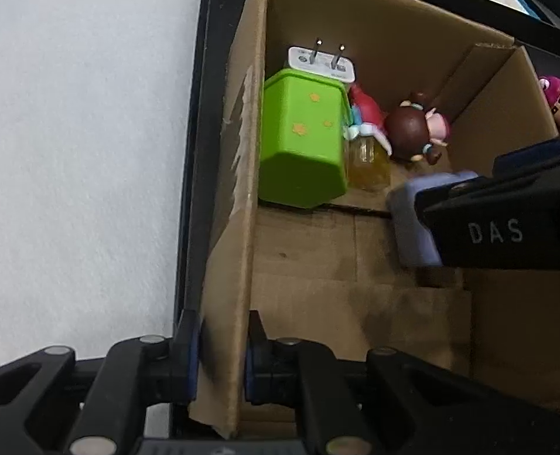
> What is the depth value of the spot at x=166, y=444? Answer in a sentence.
That's 6.0 centimetres.
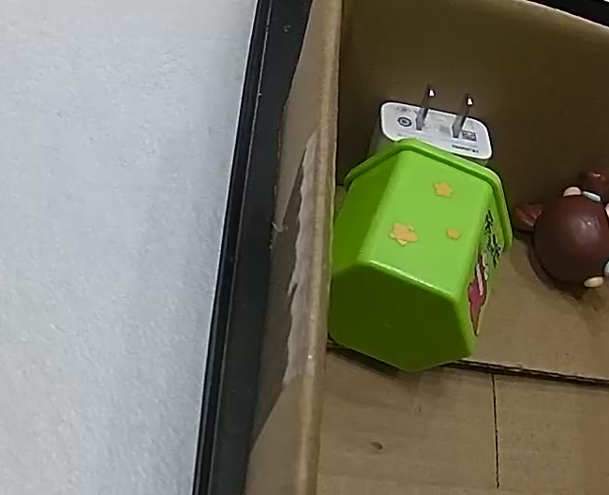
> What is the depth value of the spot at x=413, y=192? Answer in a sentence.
That's 19.0 centimetres.
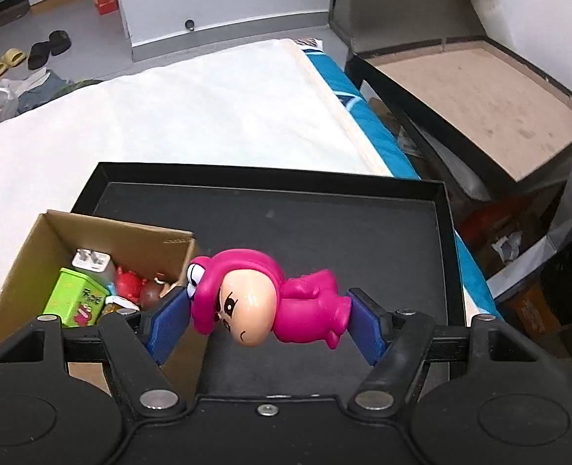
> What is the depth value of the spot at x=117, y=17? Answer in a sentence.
That's 156.2 centimetres.
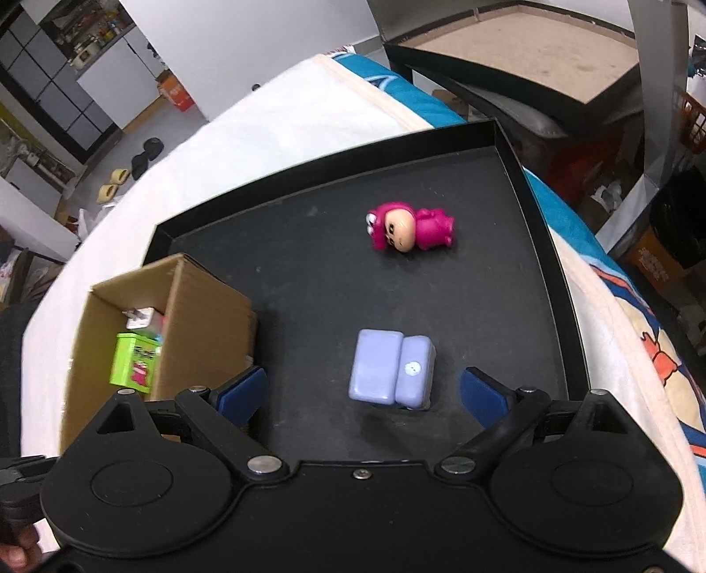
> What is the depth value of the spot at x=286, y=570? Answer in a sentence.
That's 3.2 centimetres.
